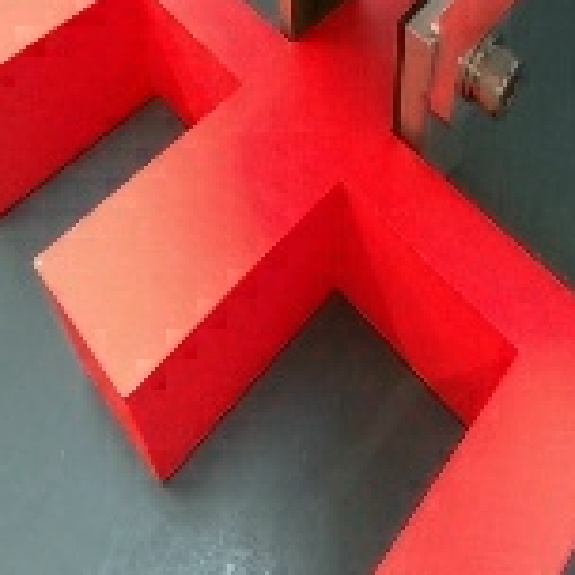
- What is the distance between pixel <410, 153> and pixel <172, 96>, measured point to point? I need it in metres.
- Estimated: 0.078 m.
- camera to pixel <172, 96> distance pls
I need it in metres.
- 0.172 m, roughly.
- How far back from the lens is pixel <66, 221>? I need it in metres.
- Its depth is about 0.156 m.
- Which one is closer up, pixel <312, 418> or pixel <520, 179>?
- Pretty sure it's pixel <312, 418>.
